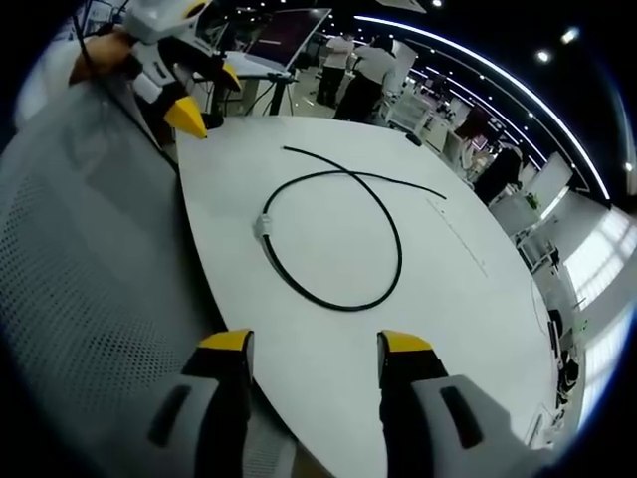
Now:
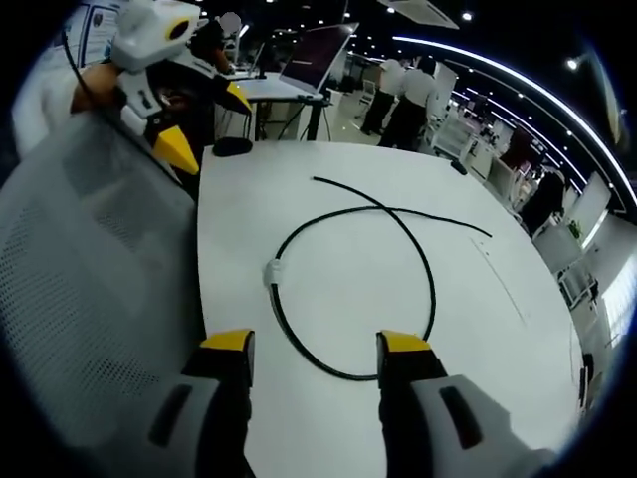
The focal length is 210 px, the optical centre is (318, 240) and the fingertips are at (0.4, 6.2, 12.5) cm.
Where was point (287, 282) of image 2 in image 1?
[276, 234]
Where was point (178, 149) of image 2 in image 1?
[192, 116]
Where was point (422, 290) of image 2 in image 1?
[388, 244]
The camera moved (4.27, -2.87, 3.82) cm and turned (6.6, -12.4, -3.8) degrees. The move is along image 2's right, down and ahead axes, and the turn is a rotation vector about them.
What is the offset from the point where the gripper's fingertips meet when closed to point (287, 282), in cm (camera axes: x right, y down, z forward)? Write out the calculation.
Same point in image 1: (276, 234)
Lens distortion: small
Corrected for the turn = (276, 234) rotated by (-6.6, 12.4, 3.8) degrees = (322, 257)
Parallax in x = 322 − 287 = 35 px
Pixels from centre = 322 − 318 = 4 px
Depth = (focal length × move right − pixels from centre × move ahead) / parallax = (210 × 4.27 − 4 × 3.82) / 35 = (896.7 − 15.28) / 35 = 881.42 / 35 = 25.2 cm
Right of the camera ≈ -3.8 cm
Down from the camera ≈ 5.2 cm
Offset = (right, down, depth) − fingertips = (-3.8, 5.2, 25.2) − (0.4, 6.2, 12.5) = (-4.2, -1.0, 12.7) cm
Between the fingers? no
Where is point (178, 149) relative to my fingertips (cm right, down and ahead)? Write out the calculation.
Same point in image 1: (192, 116)
Lens distortion: large, but it has little effect on this depth
Corrected for the turn = (192, 116) rotated by (-6.6, 12.4, 3.8) degrees = (259, 150)
Parallax in x = 259 − 178 = 81 px
Pixels from centre = 259 − 318 = -59 px
Depth = (focal length × move right − pixels from centre × move ahead) / parallax = (210 × 4.27 − (-59) × 3.82) / 81 = (896.7 − (-225.38)) / 81 = 1122.08 / 81 = 13.9 cm
Right of the camera ≈ -12.1 cm
Down from the camera ≈ -7.8 cm
Offset = (right, down, depth) − fingertips = (-12.1, -7.8, 13.9) − (0.4, 6.2, 12.5) = (-12.5, -14.0, 1.4) cm
Between the fingers? no
